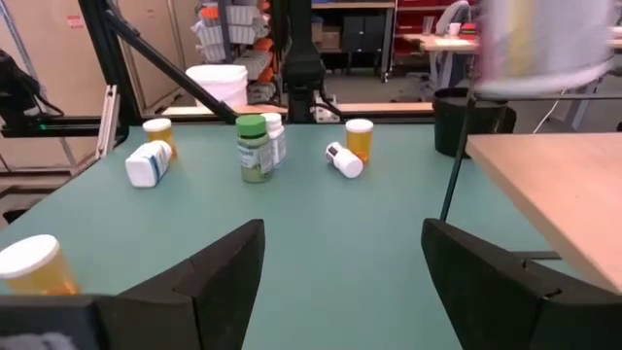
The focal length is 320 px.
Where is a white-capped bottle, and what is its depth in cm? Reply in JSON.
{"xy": [275, 127], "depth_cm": 49.7}
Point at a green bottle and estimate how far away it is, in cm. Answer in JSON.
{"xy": [254, 140], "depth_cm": 45.5}
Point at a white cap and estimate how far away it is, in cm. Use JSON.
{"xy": [31, 252], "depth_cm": 26.8}
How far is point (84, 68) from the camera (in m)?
2.064
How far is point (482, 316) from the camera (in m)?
0.074
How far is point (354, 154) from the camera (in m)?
0.519
